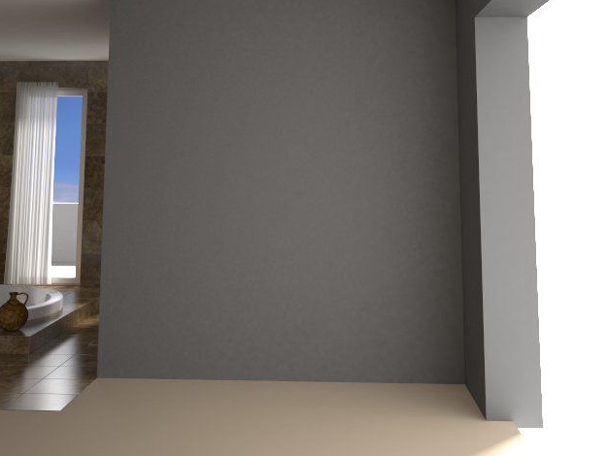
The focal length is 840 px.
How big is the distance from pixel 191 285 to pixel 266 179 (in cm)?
83

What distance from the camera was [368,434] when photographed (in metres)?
4.63

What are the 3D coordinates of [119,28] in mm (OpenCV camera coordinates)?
(-1246, -1325, 5520)

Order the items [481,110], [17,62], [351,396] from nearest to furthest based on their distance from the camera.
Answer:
[481,110]
[351,396]
[17,62]

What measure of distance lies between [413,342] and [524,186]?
1365 mm

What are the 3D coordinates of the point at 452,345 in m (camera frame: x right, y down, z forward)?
(0.93, 0.71, 5.60)

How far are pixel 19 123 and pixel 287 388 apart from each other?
545cm

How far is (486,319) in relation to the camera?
4.83 meters

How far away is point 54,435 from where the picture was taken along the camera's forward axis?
457 centimetres

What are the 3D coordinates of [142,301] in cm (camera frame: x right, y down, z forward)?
(-104, 46, 565)

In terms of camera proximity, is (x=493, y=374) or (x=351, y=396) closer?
(x=493, y=374)

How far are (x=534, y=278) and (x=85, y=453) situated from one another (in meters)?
2.48

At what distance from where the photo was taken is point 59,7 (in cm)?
600

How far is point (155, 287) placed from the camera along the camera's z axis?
5641 millimetres

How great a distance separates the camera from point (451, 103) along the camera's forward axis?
18.0 ft

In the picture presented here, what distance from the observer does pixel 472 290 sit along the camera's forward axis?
17.0ft

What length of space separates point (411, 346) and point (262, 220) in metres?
1.22

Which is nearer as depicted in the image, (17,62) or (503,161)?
(503,161)

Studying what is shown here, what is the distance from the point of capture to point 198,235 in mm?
5606

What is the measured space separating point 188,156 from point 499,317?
2.18 meters

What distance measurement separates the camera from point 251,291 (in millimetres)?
5621

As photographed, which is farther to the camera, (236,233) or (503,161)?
(236,233)

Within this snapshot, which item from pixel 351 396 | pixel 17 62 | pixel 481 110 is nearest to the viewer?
pixel 481 110
